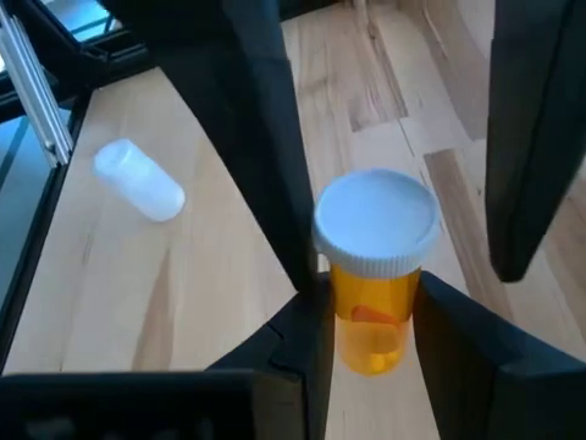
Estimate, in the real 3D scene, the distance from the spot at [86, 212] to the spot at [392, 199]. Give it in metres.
That's roughly 0.338 metres.
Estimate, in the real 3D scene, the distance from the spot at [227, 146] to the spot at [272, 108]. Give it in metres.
That's roughly 0.010 metres.
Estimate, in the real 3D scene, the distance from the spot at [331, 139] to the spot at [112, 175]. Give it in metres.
That's roughly 0.152 metres.
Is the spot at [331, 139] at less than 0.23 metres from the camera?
no
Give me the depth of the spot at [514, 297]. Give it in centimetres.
Around 19.4 centimetres.
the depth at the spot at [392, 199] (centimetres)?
Roughly 8.0 centimetres from the viewpoint.
